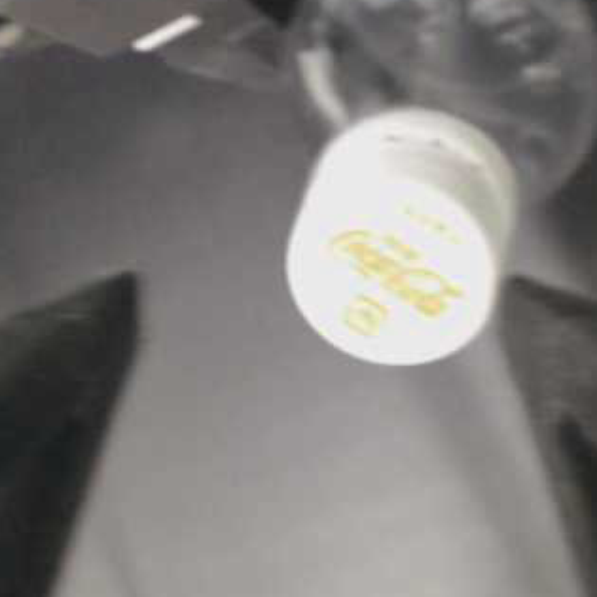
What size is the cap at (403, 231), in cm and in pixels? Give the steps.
Physical span ≈ 3.8 cm
Edges: (367, 360), (438, 112)
Apparent span = √((438 - 367)² + (360 - 112)²) = 258 px
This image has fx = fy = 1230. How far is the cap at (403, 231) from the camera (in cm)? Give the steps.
Distance from the camera = focal length × physical span / apparent span = 1230 × 3.8 / 258 = 18.1 cm
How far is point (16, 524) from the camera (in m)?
0.124
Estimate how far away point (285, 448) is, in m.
0.440
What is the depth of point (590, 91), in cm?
23.7
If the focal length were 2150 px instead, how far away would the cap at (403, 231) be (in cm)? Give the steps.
Distance from the camera = focal length × physical span / apparent span = 2150 × 3.8 / 258 = 31.7 cm
